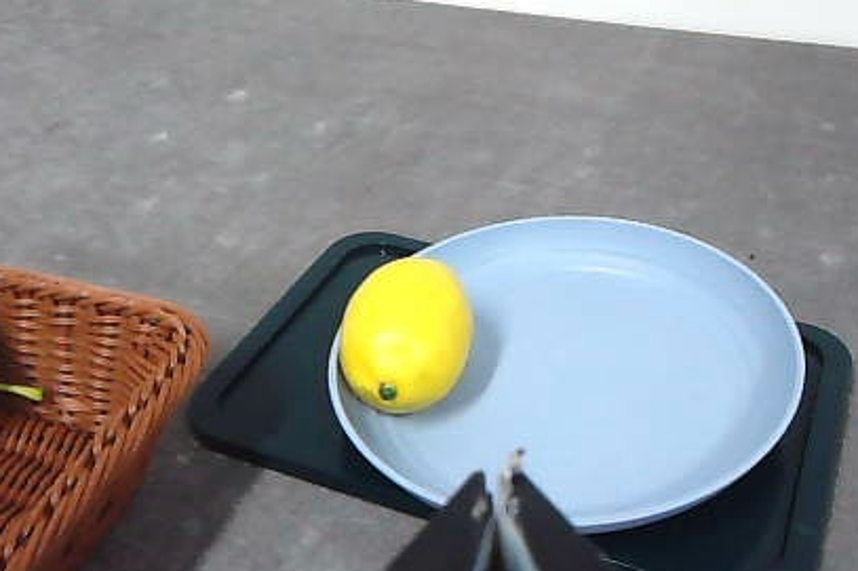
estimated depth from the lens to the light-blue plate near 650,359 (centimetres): 42
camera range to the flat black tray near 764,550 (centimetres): 35
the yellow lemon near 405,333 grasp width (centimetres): 5
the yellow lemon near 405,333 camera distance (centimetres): 38
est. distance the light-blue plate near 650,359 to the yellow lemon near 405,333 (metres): 0.12
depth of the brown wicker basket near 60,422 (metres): 0.40
